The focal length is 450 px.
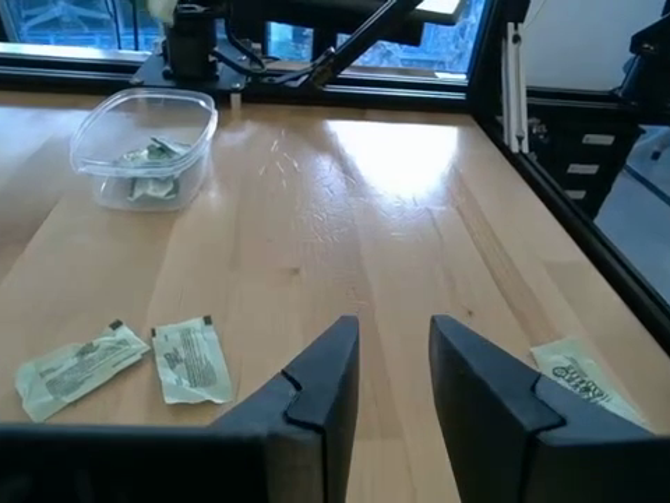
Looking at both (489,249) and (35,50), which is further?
(35,50)

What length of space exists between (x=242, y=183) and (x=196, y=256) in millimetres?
106

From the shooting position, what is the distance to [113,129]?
0.390 metres

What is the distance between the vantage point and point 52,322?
0.857ft

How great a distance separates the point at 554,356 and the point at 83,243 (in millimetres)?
325

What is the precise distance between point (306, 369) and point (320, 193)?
1.100ft

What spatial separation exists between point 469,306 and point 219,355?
6.52 inches

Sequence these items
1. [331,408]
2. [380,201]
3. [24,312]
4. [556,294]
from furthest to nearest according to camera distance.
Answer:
[380,201]
[556,294]
[24,312]
[331,408]

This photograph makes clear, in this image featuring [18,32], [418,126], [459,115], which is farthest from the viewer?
[18,32]

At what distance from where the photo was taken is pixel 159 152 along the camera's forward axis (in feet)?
1.238

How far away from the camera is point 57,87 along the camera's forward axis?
1.706 feet

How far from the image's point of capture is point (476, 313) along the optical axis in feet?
0.987

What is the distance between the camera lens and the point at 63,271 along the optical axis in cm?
29.5

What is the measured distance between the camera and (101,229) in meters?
0.334

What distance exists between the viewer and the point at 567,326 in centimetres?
30.0

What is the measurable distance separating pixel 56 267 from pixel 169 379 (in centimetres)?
12.8

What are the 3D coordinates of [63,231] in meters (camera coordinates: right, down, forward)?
(-0.198, -0.015, 0.328)

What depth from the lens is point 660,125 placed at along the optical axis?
62.4cm

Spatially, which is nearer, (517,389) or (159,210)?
(517,389)

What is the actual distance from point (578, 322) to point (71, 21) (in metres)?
2.789

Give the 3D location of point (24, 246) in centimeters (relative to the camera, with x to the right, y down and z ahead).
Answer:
(-21.4, -0.3, 31.0)

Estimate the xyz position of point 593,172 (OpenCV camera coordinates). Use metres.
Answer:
(0.371, -0.113, 0.643)

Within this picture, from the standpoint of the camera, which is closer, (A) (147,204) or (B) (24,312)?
(B) (24,312)
